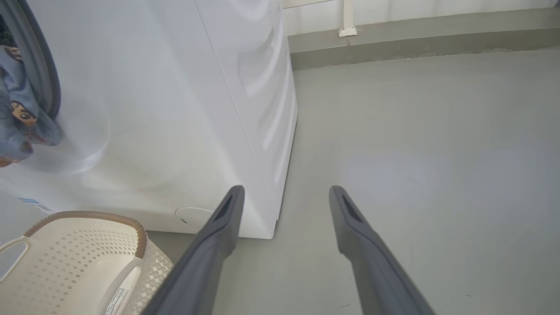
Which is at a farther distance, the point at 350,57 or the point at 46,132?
the point at 350,57

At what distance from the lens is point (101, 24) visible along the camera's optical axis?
0.467 ft

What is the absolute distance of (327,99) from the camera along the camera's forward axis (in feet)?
2.208

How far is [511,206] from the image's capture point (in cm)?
34.5

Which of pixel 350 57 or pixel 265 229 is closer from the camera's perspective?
pixel 265 229

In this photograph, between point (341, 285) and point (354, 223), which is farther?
point (341, 285)

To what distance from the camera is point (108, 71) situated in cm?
17.0

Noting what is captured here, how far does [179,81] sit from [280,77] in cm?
29.5

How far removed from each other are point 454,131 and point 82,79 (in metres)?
0.659

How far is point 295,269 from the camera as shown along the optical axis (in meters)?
0.357

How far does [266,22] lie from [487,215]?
0.483 meters

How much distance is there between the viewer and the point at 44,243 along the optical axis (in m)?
0.378

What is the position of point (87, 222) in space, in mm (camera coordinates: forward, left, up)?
(378, 349, -121)

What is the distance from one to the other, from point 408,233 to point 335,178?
0.544ft

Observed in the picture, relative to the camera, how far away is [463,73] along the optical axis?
0.625 meters

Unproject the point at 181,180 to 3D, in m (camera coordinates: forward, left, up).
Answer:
(0.277, 0.126, -0.032)

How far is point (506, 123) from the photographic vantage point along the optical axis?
46.6 cm
